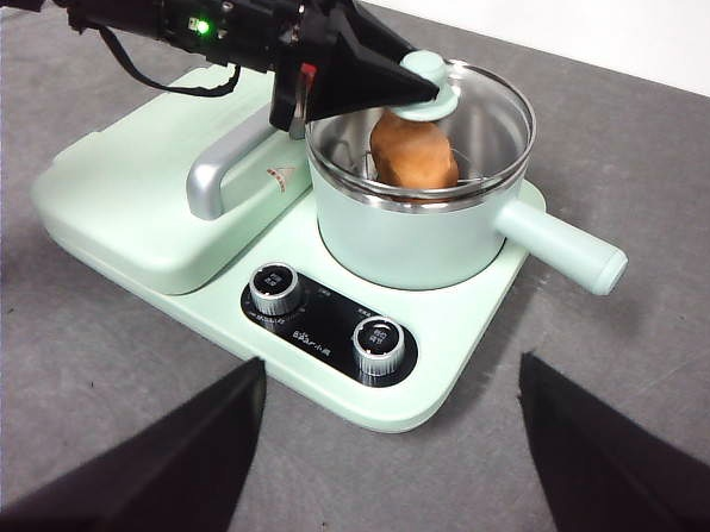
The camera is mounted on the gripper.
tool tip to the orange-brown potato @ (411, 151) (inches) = 9.9
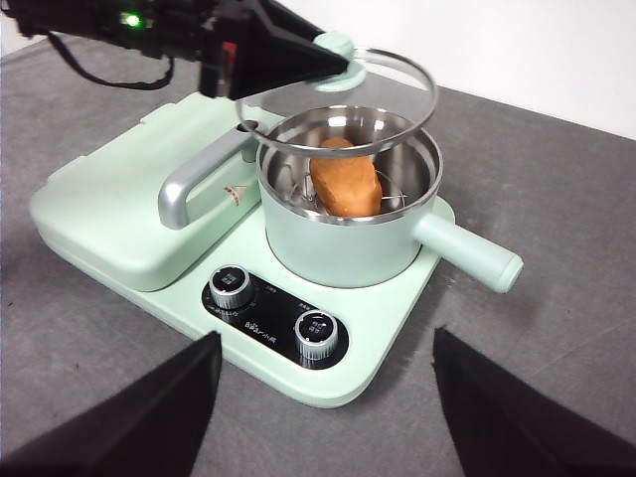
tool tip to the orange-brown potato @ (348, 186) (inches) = 9.9
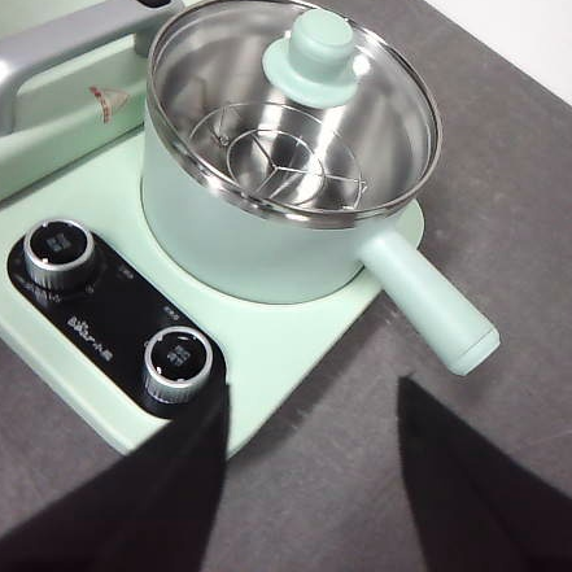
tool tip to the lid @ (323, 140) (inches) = 10.5
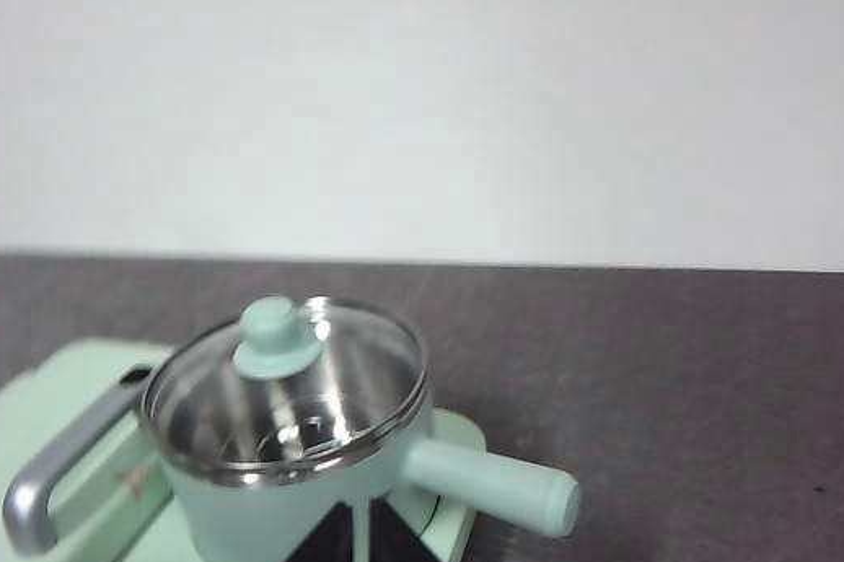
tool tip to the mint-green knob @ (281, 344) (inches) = 10.0
